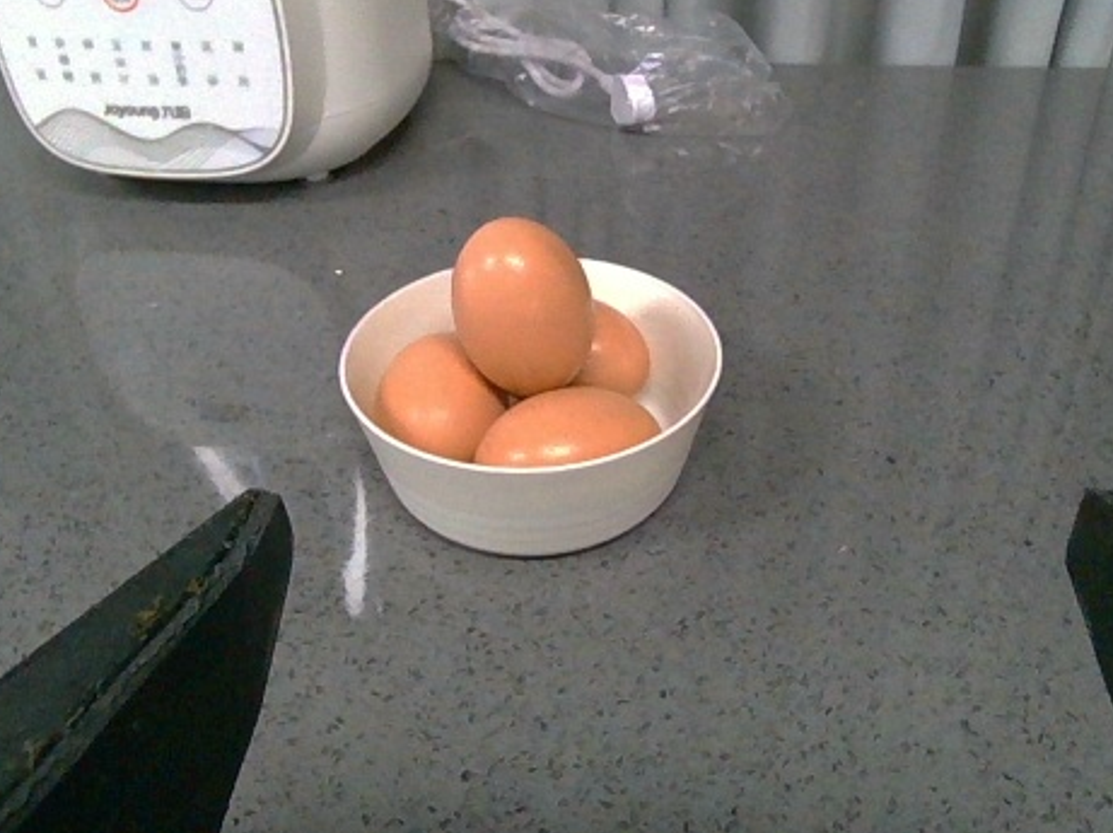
Input: Would a ruler show the egg at x=520, y=283 as wider than 1.9 centimeters?
Output: Yep.
Input: distance from the egg at x=520, y=283 to the round white bowl at x=578, y=505? A rough figure will do.
Output: Around 7 centimeters, point to point.
